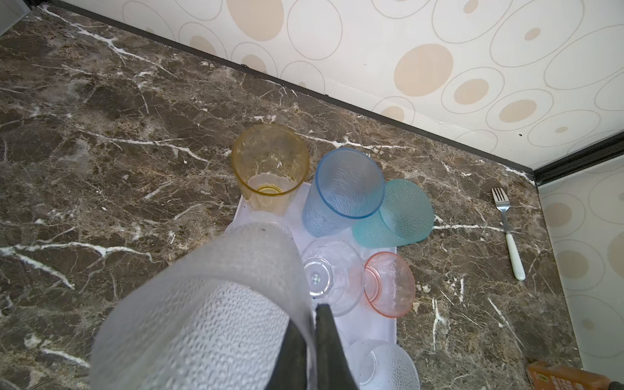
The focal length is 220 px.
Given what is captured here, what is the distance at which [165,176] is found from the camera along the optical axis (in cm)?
34.4

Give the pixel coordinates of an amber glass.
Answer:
(270, 162)

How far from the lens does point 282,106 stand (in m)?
0.446

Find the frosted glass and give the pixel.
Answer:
[209,321]

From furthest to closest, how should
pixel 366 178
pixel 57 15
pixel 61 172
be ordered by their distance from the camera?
pixel 57 15, pixel 61 172, pixel 366 178

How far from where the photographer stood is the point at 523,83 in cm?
40.9

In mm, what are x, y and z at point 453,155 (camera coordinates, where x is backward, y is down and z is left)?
(-502, -82, -325)

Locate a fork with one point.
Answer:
(506,229)

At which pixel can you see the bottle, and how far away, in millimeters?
(567,376), 310 millimeters

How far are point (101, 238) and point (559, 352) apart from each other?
0.752 m

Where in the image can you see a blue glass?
[348, 185]

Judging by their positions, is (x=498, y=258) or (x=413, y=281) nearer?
(x=413, y=281)

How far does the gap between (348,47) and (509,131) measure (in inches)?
16.28

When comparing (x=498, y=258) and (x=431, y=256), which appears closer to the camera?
(x=431, y=256)

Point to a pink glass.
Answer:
(388, 283)

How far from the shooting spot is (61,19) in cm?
40.6

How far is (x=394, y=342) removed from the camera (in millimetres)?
315

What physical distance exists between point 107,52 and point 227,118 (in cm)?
24.6

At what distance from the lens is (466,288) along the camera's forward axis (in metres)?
0.387

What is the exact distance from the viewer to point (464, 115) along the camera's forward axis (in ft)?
1.611

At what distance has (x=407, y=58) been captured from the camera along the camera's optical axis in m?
0.416

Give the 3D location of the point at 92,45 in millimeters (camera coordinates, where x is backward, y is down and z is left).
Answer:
(-400, -253, 402)

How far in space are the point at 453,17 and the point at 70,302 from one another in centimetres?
65.3
